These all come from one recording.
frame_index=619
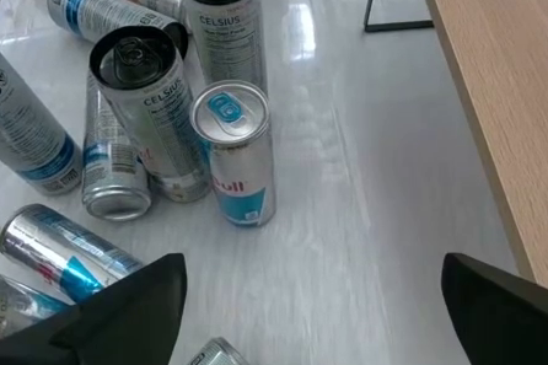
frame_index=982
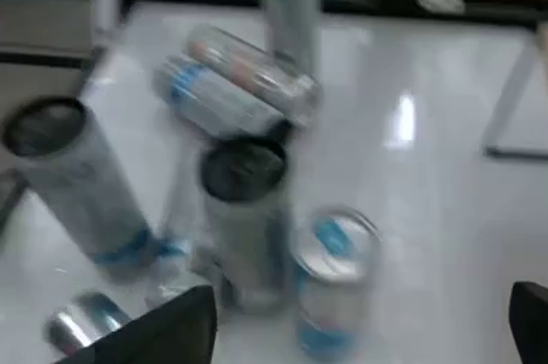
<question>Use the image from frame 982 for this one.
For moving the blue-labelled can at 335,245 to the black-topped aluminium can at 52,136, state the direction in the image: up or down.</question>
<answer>up</answer>
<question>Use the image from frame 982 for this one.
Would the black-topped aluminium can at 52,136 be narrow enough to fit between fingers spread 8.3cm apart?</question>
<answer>yes</answer>
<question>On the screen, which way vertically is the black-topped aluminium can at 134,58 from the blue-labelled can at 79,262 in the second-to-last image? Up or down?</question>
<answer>up</answer>
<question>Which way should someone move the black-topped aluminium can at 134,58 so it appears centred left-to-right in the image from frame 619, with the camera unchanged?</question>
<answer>right</answer>
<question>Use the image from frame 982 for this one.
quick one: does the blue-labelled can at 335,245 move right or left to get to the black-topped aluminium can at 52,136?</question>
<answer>left</answer>
